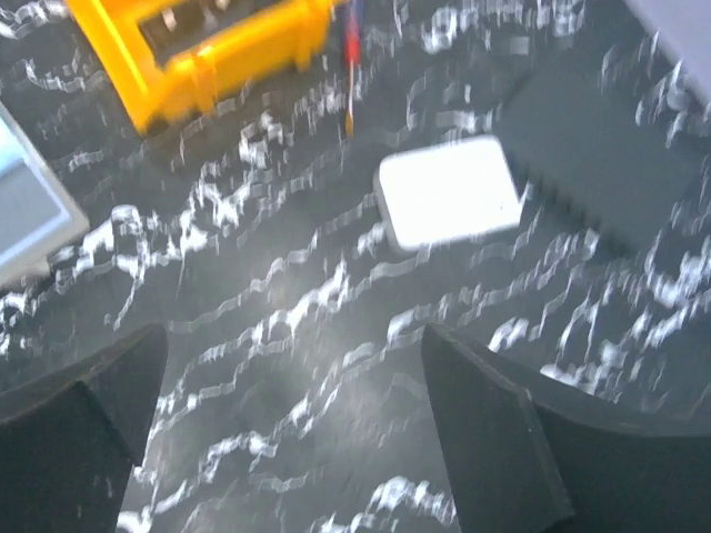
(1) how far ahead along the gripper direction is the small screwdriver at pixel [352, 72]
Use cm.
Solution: Around 30.1 cm forward.
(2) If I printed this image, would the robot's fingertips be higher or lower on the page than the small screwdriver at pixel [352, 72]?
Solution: The robot's fingertips are lower in the image.
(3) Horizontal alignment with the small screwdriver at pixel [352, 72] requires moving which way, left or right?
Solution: Pretty sure it's right.
